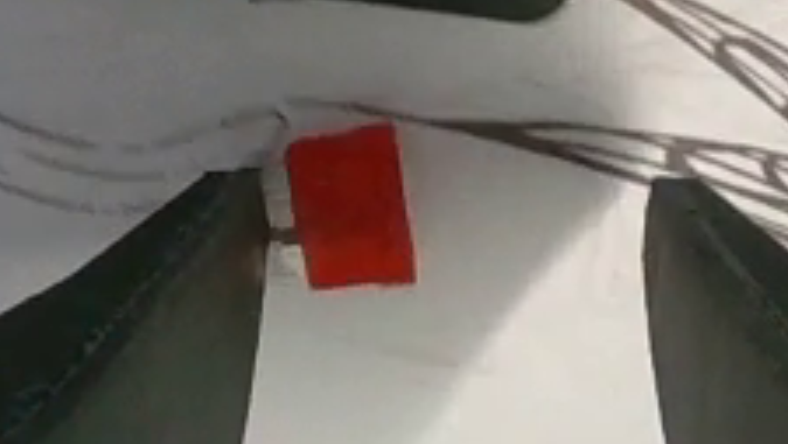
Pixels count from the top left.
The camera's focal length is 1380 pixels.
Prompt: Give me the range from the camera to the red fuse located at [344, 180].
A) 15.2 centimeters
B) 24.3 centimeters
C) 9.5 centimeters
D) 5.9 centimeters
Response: A)

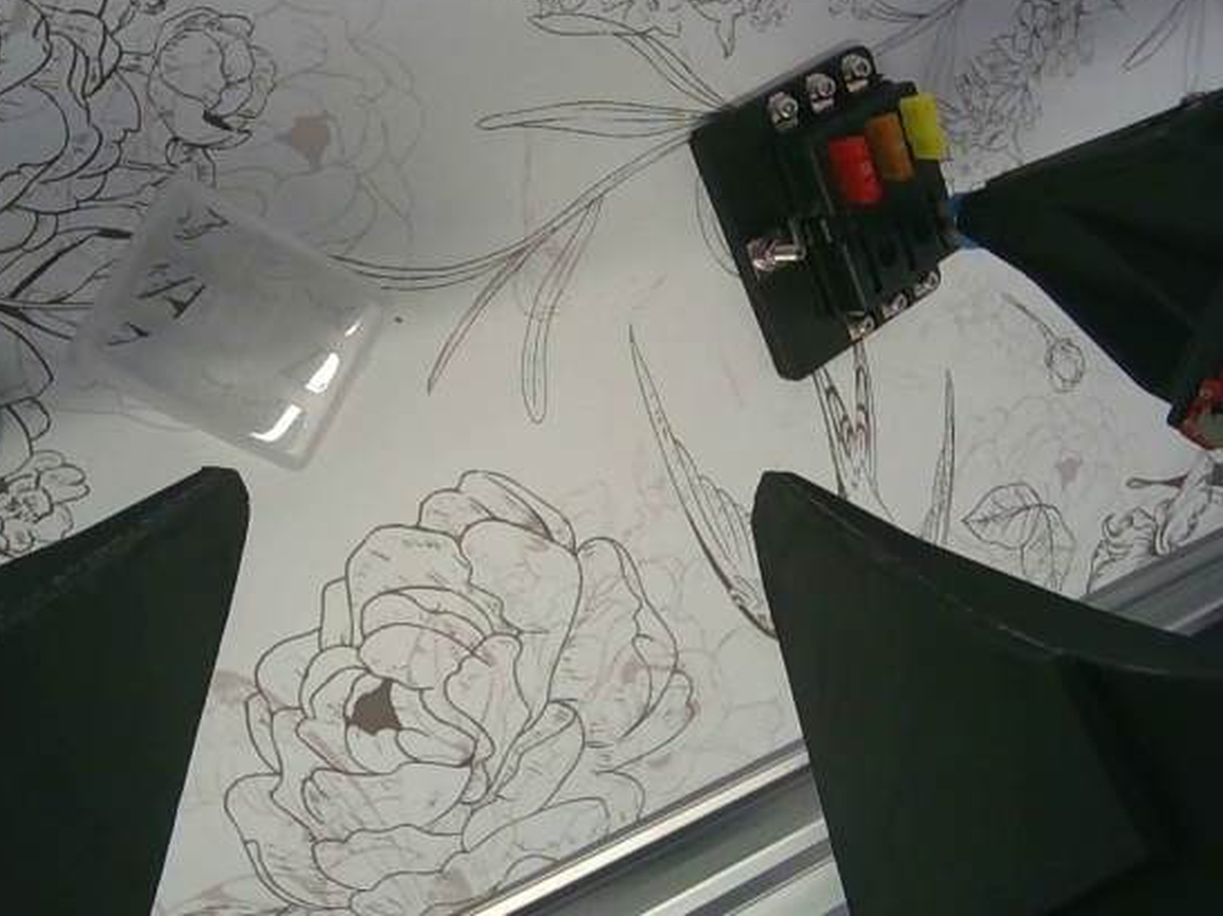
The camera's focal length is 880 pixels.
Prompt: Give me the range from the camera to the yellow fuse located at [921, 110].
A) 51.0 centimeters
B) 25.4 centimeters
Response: B)

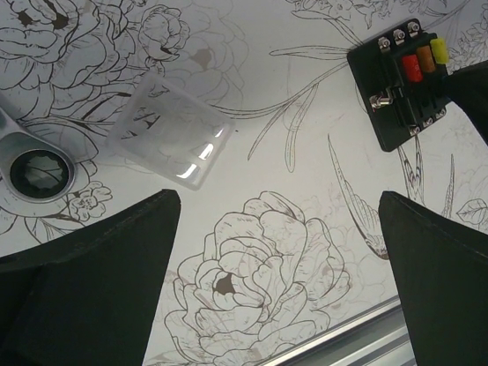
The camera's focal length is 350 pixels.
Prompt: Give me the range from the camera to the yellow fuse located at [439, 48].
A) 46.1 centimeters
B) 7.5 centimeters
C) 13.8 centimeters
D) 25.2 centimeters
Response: D)

